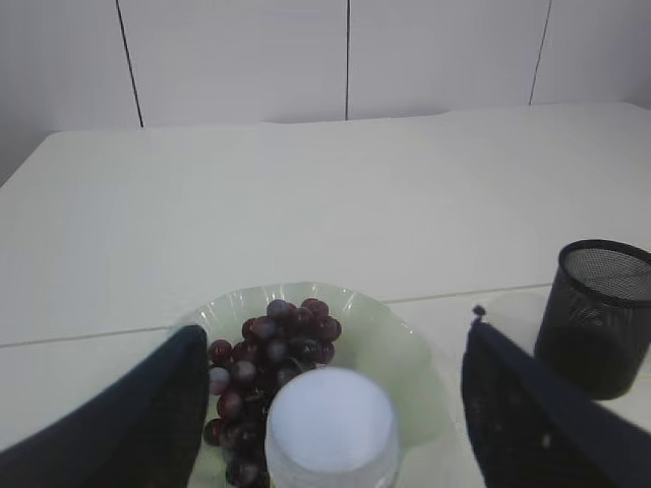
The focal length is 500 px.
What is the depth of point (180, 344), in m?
0.10
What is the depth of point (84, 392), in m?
0.42
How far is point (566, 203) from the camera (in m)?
0.69
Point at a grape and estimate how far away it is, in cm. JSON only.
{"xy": [220, 378], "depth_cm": 33.9}
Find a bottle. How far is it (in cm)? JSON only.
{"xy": [331, 422], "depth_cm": 15.5}
